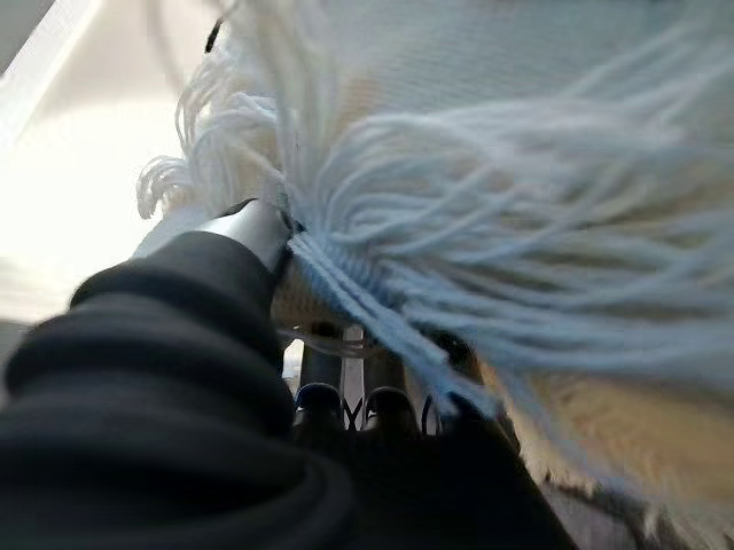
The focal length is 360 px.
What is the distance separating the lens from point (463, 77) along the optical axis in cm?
8.9

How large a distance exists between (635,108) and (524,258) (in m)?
0.037

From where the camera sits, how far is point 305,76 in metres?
0.104

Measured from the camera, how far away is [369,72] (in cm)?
9.9

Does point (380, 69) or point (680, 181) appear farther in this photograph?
point (380, 69)

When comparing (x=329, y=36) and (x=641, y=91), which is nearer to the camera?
(x=641, y=91)

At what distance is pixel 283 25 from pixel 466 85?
2.15 inches

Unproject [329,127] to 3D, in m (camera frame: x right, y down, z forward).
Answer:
(-0.003, -0.037, 0.103)

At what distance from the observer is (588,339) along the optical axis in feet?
0.243

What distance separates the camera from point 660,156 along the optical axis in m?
0.070

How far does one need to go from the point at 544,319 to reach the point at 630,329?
15 mm

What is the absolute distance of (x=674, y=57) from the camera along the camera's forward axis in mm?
71

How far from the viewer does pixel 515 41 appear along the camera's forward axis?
0.279 ft

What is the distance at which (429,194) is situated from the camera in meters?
0.088

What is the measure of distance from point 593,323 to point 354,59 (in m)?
0.087

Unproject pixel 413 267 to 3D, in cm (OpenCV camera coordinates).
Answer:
(1.9, 0.3, 9.0)

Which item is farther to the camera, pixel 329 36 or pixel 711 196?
pixel 329 36

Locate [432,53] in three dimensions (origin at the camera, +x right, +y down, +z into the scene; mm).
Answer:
(24, -52, 92)

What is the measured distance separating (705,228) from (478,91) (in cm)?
5.3

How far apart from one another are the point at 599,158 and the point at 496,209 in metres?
0.021

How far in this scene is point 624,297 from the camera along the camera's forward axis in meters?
0.072
